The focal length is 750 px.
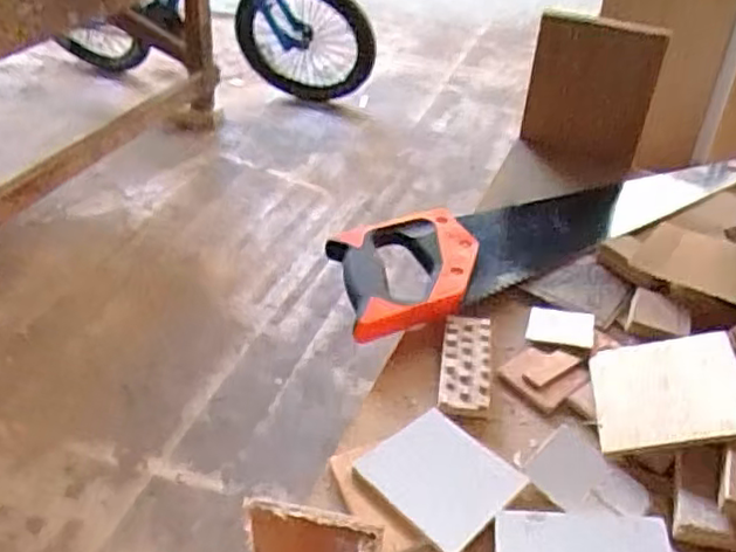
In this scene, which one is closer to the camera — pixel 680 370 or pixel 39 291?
pixel 680 370

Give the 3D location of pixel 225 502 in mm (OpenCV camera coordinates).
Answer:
(-273, 433, 1444)

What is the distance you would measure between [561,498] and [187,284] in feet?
5.20

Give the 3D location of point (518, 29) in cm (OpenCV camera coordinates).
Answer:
(51.5, -84.0, 252.3)

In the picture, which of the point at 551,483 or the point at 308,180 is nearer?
the point at 551,483

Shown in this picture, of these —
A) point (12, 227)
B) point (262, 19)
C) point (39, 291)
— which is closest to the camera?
point (39, 291)

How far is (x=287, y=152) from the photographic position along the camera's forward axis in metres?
2.45

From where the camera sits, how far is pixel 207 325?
71.70 inches

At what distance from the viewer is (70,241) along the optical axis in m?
2.09

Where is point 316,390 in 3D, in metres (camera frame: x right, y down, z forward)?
(-0.116, 0.259, 1.705)

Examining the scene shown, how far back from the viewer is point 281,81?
2.81 metres

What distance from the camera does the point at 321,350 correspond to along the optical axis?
1777 millimetres

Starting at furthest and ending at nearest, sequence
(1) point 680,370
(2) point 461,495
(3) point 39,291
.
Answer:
1. (3) point 39,291
2. (1) point 680,370
3. (2) point 461,495

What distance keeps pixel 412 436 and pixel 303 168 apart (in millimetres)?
1971

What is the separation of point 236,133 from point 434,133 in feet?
2.20

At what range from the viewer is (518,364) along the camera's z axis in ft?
1.85

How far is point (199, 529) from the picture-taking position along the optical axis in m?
1.40

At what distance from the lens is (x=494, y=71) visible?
2576 mm

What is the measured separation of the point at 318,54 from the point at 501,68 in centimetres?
63.1

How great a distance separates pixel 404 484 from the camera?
1.556ft

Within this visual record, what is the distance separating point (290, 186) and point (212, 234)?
326 mm

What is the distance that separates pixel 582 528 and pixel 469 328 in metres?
0.18

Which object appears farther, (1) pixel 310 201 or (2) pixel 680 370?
(1) pixel 310 201
